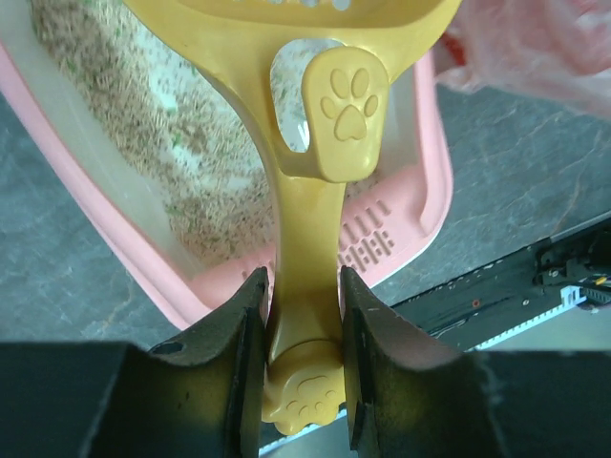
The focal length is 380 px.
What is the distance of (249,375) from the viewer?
90 mm

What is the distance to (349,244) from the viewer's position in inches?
12.66

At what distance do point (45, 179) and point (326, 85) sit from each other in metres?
0.35

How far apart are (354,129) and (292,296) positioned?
0.188 ft

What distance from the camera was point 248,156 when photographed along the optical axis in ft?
1.21

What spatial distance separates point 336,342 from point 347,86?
86 mm

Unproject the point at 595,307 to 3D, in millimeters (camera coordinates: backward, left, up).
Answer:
(-551, -422, -116)

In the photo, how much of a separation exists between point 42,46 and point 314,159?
296mm

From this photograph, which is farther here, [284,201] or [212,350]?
[284,201]

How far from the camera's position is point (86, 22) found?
288 mm

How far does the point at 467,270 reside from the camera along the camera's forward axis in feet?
1.57

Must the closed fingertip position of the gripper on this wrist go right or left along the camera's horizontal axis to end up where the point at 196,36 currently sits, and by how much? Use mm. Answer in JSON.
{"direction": "left", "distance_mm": 24}

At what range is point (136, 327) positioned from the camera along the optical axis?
39.3cm

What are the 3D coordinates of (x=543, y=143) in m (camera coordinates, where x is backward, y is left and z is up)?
(-0.454, -0.284, 0.106)

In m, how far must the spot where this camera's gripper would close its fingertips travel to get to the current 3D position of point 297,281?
0.03

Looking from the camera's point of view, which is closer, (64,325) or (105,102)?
(105,102)

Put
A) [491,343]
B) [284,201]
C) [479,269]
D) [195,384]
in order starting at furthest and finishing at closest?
[491,343] → [479,269] → [284,201] → [195,384]

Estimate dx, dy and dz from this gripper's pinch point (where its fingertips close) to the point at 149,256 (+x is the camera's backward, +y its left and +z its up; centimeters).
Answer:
(-10.7, 10.9, 0.1)

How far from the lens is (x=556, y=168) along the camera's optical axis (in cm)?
46.9

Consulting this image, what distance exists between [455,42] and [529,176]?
0.27m

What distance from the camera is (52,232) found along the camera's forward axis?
346 millimetres

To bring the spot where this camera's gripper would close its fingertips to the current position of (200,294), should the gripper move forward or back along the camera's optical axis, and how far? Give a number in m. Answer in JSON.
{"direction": "forward", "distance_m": 0.142}

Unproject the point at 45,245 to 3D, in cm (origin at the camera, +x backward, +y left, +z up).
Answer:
(-34.8, 25.0, -1.5)

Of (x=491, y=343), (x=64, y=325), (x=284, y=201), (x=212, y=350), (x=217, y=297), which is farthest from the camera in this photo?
(x=491, y=343)

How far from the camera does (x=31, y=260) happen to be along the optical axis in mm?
349

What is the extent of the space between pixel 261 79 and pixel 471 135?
0.39 meters

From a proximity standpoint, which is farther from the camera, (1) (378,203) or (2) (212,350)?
(1) (378,203)
